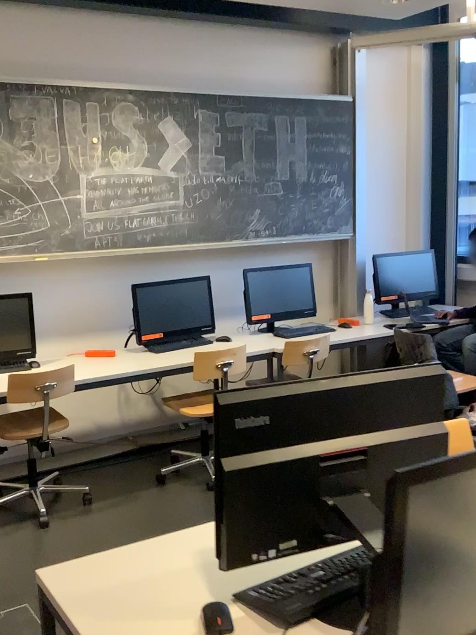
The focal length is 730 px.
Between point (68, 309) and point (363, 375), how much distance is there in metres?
3.43

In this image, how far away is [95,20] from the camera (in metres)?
4.67

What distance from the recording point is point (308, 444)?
1578 mm

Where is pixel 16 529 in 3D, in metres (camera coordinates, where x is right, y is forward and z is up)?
(-1.13, 3.66, -1.08)

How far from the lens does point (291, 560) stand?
1.67m

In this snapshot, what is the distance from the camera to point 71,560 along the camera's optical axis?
1760 millimetres

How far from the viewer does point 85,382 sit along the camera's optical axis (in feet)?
13.3

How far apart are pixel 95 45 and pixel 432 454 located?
390 centimetres

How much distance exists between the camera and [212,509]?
1.54m

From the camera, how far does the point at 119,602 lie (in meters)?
1.57

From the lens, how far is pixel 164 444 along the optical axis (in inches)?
193

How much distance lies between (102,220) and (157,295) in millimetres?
589

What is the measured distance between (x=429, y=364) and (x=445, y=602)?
64cm

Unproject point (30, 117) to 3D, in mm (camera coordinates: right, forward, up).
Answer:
(-1220, 4268, 1175)

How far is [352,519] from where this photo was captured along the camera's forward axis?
5.31ft

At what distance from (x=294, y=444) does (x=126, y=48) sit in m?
3.93

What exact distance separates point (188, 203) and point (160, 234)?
11.9 inches

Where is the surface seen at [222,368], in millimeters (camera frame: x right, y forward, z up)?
(-88, 4199, -292)
